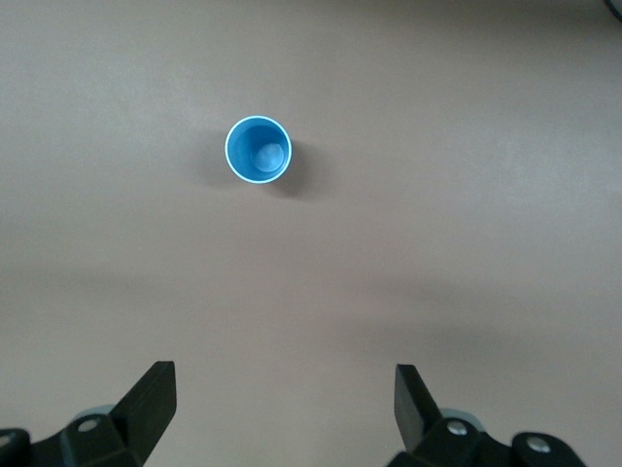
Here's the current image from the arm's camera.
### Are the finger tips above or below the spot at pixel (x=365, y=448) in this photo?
The finger tips appear above the spot at pixel (x=365, y=448) in the photo.

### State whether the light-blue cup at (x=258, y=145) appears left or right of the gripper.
Hmm, left.

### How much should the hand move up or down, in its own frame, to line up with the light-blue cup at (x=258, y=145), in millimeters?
Go 144 millimeters up.

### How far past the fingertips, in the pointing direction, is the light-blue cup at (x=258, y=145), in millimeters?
It's 402 millimeters.

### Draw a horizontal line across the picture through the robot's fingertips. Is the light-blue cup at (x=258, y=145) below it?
No.

